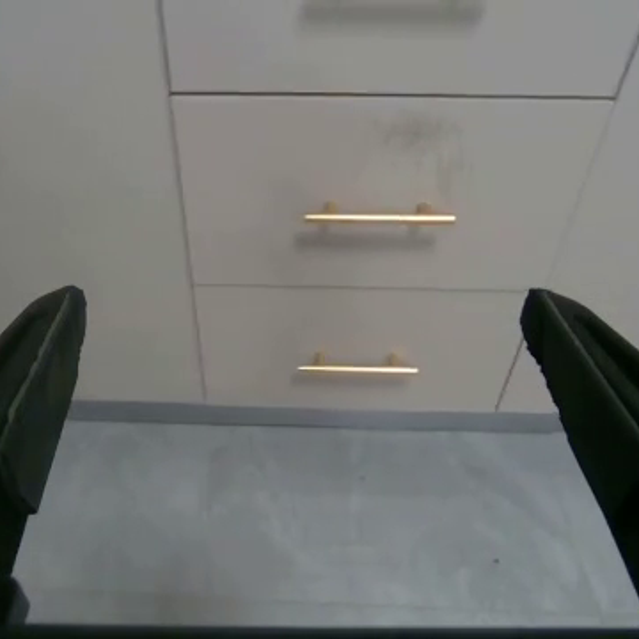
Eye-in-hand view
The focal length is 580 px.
### Measure the straight-line distance from the gold handle at (329, 215) to the drawer at (487, 158).
Best guess: 16.9 cm.

### The length of the drawer at (487, 158) is what?
Maybe 41.7 cm.

### The gold handle at (329, 215) is how far from the camera?
It's roughly 63.1 cm from the lens.

